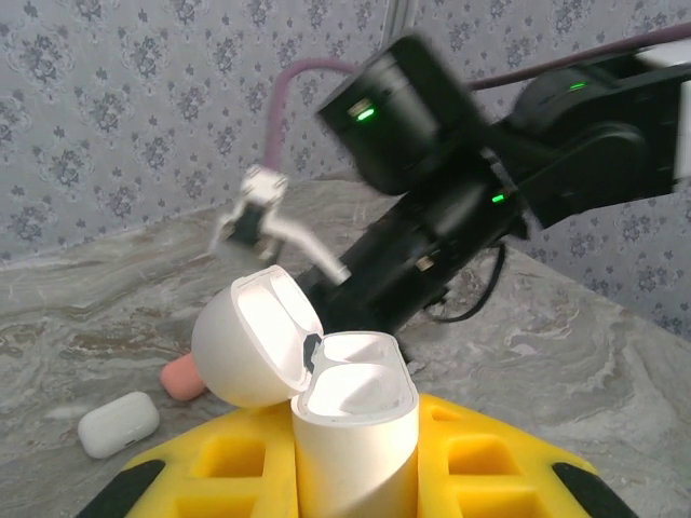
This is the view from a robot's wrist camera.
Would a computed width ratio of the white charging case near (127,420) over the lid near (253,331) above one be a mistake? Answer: no
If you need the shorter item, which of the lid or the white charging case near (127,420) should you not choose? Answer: the white charging case
